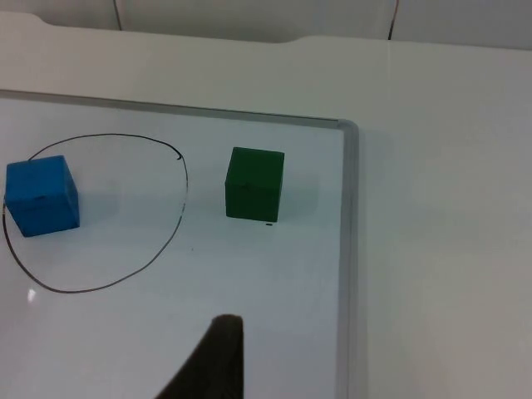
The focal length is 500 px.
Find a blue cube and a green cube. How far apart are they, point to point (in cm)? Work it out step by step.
Blue cube: pixel (41, 193), depth ~ 43.3 cm
Green cube: pixel (253, 182), depth ~ 44.7 cm
Offset across the image ~ 17.9 cm
Depth offset = 44.7 - 43.3 = 1.4 cm
Straight-line distance = sqrt(offset across the image**2 + depth offset**2) = sqrt(17.9**2 + 1.4**2) = 18.0 cm
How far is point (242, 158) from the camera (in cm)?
46.6
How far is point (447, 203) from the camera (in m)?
0.502
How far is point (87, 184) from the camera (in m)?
0.512
